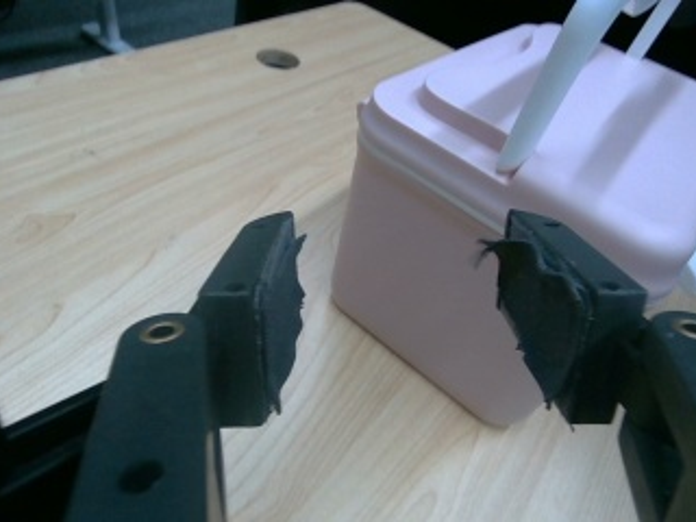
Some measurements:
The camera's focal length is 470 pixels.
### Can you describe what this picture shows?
Two dark gripper fingers with ragged pads are in front of a pale pink lidded container with a white handle on a light wood-grain table.

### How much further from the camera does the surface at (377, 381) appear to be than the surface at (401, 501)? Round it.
4 cm

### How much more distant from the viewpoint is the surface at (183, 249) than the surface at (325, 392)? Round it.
6 cm

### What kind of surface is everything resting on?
It is resting on a light wood-grain tabletop.

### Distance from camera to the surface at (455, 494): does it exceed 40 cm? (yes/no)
no

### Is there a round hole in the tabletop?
Yes, there is a round hole near the far edge of the tabletop.

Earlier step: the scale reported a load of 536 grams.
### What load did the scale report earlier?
536 grams

